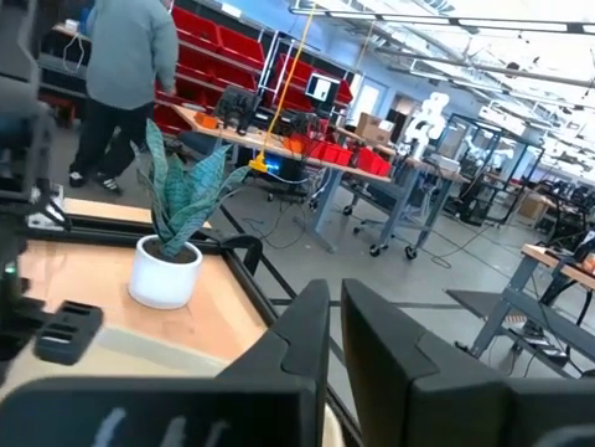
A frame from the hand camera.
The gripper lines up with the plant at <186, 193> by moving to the left.
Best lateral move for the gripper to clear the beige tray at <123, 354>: right.
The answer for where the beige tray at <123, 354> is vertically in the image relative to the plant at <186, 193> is down.
